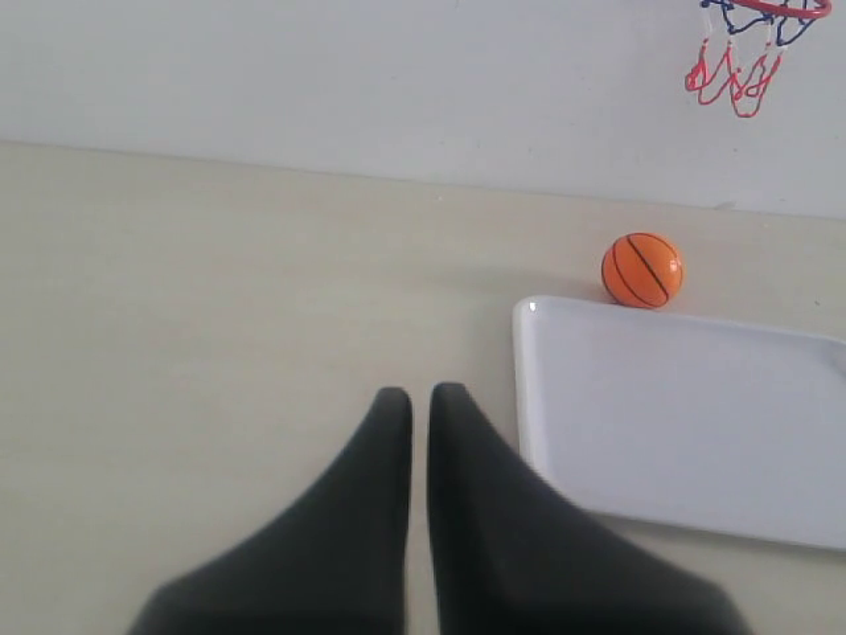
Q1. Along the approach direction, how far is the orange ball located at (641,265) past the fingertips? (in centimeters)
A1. Looks like 37.4 centimeters.

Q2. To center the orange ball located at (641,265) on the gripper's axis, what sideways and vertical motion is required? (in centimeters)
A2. Move 16.8 centimeters to the right and 8.7 centimeters down.

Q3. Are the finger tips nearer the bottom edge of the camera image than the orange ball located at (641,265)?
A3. Yes.

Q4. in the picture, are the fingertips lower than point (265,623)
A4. No.

